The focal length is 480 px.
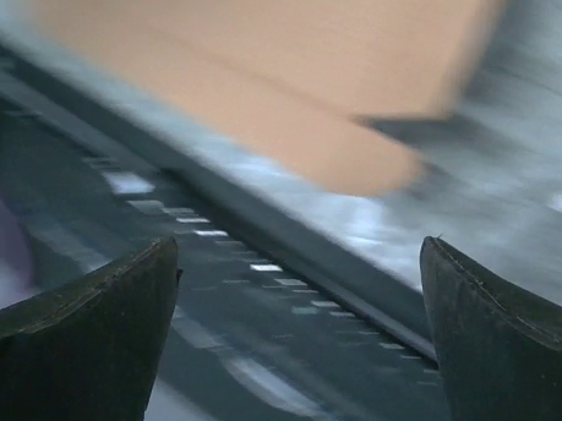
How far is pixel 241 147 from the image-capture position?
273mm

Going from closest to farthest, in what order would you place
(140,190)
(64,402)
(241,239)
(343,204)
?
(64,402), (343,204), (241,239), (140,190)

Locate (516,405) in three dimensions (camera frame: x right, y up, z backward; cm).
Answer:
(3.9, -3.2, -7.8)

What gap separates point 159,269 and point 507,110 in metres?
0.168

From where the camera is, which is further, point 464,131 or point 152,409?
point 152,409

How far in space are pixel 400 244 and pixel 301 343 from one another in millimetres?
86

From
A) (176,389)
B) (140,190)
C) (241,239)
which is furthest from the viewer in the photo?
(176,389)

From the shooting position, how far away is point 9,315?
0.091 meters

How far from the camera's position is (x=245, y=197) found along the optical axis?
0.278 m

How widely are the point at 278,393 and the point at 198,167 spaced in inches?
5.73

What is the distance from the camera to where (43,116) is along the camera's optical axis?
0.326 metres

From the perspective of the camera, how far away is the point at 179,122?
0.285 meters

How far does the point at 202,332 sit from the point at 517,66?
23.5cm

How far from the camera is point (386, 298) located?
0.257 metres

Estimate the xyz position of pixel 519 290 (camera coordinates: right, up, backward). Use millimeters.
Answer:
(50, -17, -97)

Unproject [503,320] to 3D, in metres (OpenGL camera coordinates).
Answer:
(0.039, -0.019, -0.083)

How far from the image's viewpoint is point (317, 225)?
264mm

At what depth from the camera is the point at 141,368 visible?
0.403ft

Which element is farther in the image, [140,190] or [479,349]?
[140,190]

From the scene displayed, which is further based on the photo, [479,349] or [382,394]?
[382,394]

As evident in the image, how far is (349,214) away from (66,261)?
0.208 m

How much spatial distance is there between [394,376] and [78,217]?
22.6cm

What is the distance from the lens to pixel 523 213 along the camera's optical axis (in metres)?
0.219
